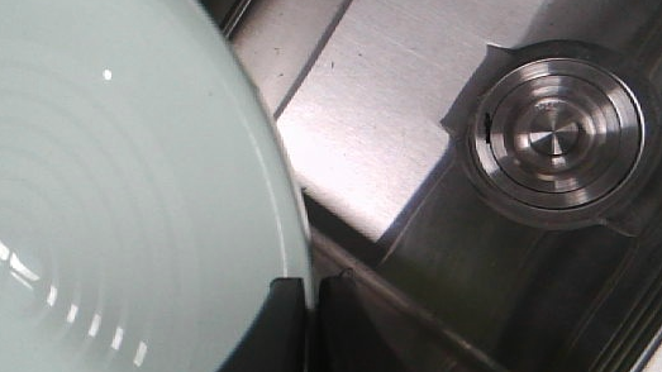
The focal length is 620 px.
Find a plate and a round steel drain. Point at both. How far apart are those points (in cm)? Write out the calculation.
Plate: at (105, 205), depth: about 14.3 cm
Round steel drain: at (558, 136), depth: about 47.0 cm
Difference in the image plane: about 23.2 cm
Depth difference = 47.0 - 14.3 = 32.7 cm
Total distance = sqrt(difference in the image plane^2 + depth difference^2) = sqrt(23.2^2 + 32.7^2) = 40.1 cm
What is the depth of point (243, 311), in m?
0.131
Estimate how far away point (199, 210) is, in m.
0.134
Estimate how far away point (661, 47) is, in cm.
45.5
